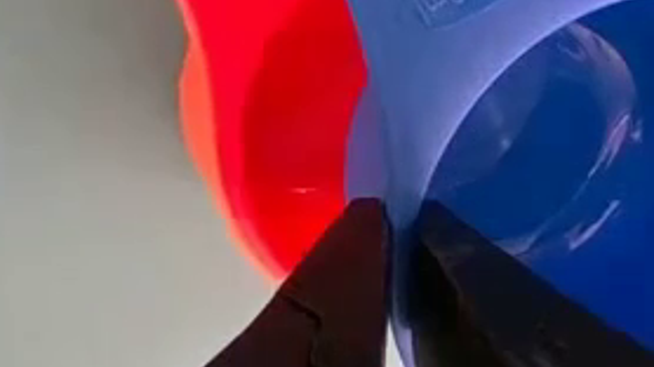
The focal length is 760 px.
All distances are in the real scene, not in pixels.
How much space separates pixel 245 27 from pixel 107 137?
63mm

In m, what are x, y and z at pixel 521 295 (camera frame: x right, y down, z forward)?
(0.019, 0.011, 0.077)

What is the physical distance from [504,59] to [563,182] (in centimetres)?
5.1

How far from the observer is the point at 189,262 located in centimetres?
20.8

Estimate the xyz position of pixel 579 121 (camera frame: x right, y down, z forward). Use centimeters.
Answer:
(4.6, -1.1, 13.8)

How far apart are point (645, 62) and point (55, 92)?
0.129 meters

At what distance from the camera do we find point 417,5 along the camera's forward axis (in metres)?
0.096

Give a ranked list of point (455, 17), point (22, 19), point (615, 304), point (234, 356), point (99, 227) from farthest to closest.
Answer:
point (99, 227)
point (22, 19)
point (615, 304)
point (455, 17)
point (234, 356)

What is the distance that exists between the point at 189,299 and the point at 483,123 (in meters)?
0.107

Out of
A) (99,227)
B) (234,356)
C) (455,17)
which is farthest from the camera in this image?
(99,227)

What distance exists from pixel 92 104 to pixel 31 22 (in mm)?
24

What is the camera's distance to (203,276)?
210 mm

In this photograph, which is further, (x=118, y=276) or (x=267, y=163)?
(x=118, y=276)

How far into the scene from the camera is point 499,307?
75 mm

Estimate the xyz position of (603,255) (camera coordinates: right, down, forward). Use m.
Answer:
(0.049, 0.013, 0.138)

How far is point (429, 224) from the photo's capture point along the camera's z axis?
0.096 metres

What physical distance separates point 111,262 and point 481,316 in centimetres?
14.4

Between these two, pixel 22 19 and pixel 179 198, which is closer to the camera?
pixel 22 19

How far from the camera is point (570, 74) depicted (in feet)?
0.446

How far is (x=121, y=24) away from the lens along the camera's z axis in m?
0.182

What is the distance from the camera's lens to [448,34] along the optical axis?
0.097 m

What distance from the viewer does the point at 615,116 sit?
13.7cm

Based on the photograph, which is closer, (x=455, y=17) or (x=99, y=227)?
(x=455, y=17)
